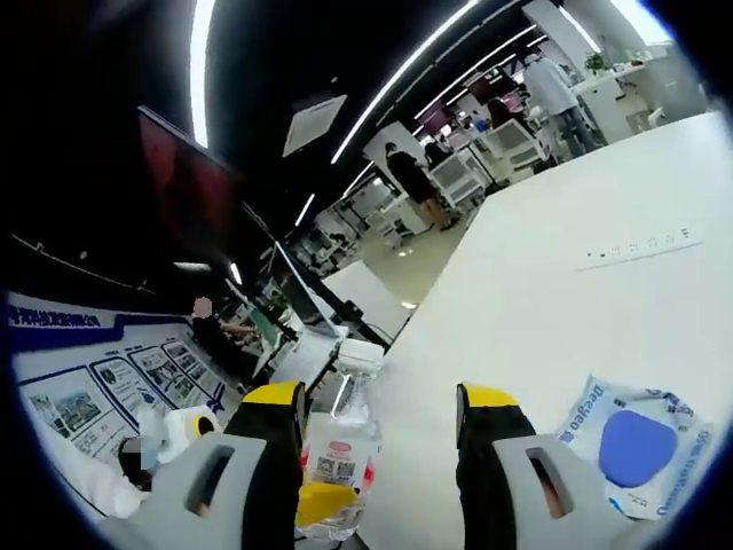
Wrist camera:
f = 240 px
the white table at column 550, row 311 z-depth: 0.33 m
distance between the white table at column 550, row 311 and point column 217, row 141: 2.94 m
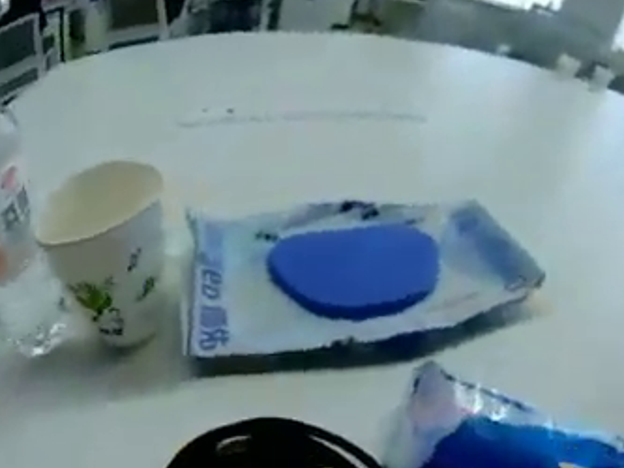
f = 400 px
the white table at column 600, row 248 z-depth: 0.29 m
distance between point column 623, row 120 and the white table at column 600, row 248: 0.72 m
